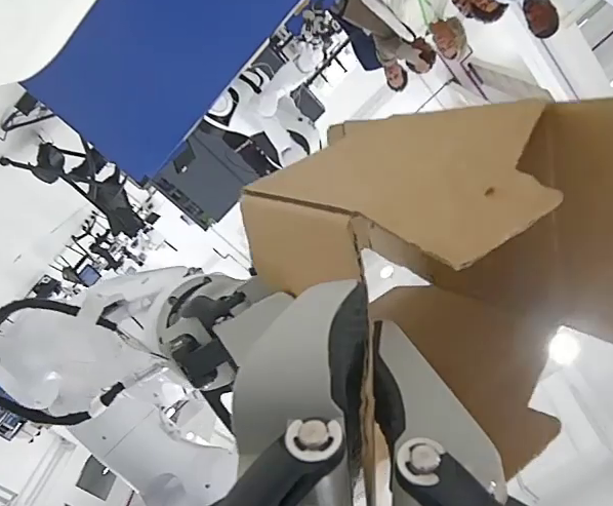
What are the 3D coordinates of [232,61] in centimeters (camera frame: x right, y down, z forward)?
(-16.0, -41.7, 117.1)

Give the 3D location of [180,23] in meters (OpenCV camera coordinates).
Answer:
(-0.260, -0.478, 1.134)

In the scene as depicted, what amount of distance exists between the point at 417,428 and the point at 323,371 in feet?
0.078

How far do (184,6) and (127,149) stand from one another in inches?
13.93

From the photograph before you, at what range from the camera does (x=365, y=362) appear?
11.6cm

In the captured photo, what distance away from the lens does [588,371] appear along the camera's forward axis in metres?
5.049

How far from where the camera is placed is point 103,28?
1.148m

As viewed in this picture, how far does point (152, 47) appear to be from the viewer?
3.812ft

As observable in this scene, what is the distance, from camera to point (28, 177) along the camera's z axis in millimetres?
3749

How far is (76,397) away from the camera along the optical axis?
1.004ft

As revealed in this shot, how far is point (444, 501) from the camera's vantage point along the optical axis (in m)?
0.073

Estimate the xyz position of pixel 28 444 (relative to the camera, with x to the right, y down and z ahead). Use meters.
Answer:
(-3.432, 2.340, 6.059)

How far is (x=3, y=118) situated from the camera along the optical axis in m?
2.755

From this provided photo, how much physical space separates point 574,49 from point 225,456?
21.920ft

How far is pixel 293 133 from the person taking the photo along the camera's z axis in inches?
100.17
